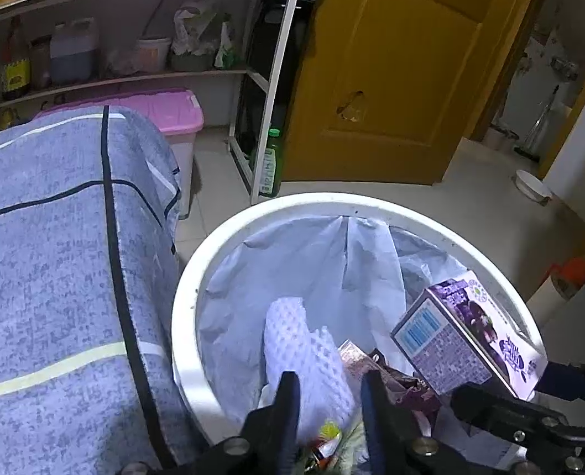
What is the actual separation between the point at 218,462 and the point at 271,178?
3.559 feet

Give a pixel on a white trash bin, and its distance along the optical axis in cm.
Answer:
(184, 311), 16.5 cm

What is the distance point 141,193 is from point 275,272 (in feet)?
0.439

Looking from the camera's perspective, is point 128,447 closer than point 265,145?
Yes

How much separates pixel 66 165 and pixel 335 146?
106.2 cm

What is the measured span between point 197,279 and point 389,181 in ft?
4.417

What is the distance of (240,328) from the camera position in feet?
0.782

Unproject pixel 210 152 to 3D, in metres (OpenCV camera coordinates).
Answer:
(-0.340, -0.360, 1.363)

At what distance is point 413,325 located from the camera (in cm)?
15.0

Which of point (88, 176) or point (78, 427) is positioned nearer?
point (78, 427)

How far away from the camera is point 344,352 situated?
263mm

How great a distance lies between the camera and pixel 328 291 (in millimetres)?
295

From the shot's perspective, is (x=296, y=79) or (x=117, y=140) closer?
(x=117, y=140)

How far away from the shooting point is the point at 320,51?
96.0 cm

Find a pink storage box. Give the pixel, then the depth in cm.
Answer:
[178,117], 83.2 cm

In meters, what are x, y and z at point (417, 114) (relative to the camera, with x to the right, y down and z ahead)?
(0.477, -0.507, 1.230)

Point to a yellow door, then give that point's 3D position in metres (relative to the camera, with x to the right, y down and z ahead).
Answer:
(400, 52), at (0.350, -0.665, 1.025)

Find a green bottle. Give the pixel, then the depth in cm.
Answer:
(270, 164), 108.3 cm

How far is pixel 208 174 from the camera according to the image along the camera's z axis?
4.058 ft

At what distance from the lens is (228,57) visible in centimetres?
102.1

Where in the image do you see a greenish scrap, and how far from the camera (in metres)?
(341, 457), 0.188 metres

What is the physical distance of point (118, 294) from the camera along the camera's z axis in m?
0.165

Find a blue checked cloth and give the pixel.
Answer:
[1, 300]
